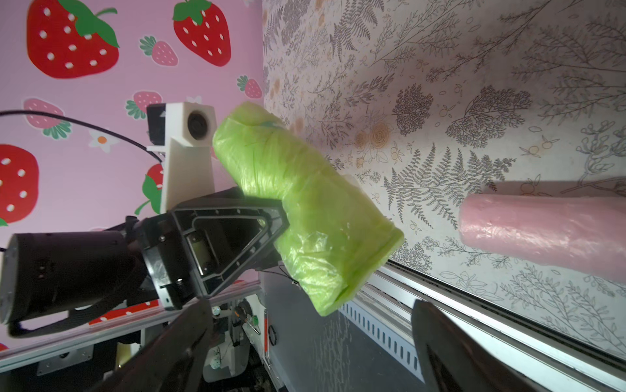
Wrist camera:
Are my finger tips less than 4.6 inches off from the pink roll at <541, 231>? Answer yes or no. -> No.
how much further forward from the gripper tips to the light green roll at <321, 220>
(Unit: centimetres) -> 3.3 centimetres.
